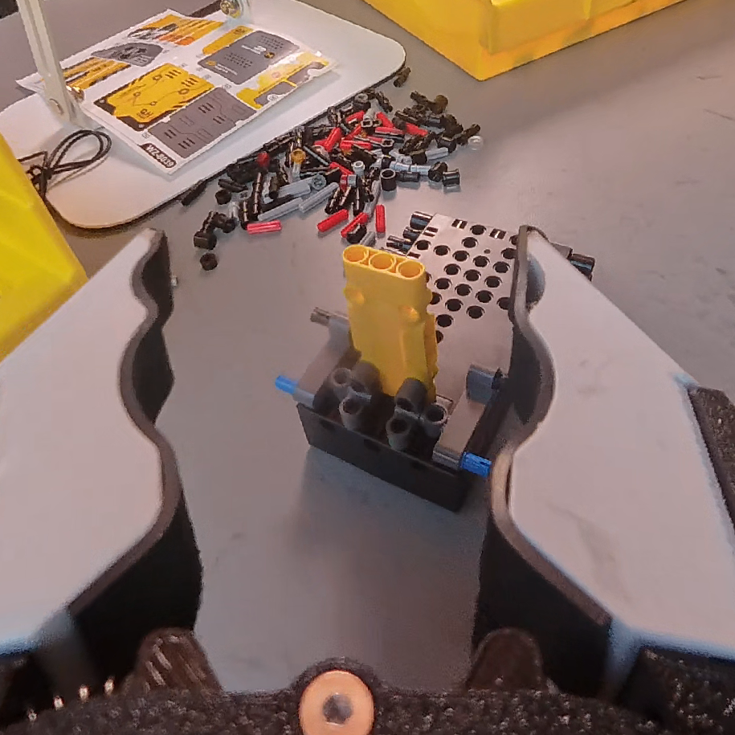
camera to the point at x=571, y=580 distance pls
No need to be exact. 3 inches
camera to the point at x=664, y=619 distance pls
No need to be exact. 3 inches
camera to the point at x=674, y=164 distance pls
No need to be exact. 12 inches
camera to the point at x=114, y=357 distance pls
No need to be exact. 4 inches
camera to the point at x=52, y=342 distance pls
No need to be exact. 4 inches
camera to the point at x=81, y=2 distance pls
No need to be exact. 20 inches
